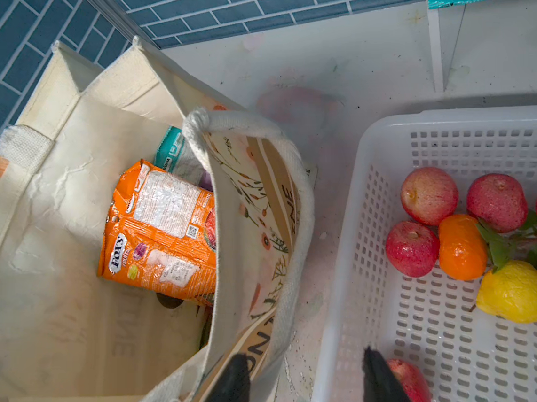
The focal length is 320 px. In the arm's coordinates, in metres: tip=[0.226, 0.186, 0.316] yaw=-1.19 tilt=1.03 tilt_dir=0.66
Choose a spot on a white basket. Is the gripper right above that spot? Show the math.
White basket: pixel (525, 119)
Going straight down, the gripper lands at: (410, 371)
Gap right in the image ≈ 0.143 m
Gap up in the image ≈ 0.191 m
Image right, in the arm's axes = (cos(yaw), sin(yaw)) = (cos(-1.19), sin(-1.19)) = (0.372, -0.928)
Image up, in the arm's axes = (-sin(yaw), cos(yaw)) = (0.928, 0.372)
Move = gap right · image right + gap up · image up = 0.143 · (0.372, -0.928) + 0.191 · (0.928, 0.372) = (0.230, -0.062) m
Target = tip + move = (0.226, 0.186) + (0.230, -0.062) = (0.456, 0.124) m
Length of the move = √(0.230² + (-0.062)²) = 0.238 m
Lined up (within 0.02 m)? 0.238 ≥ 0.02, so no
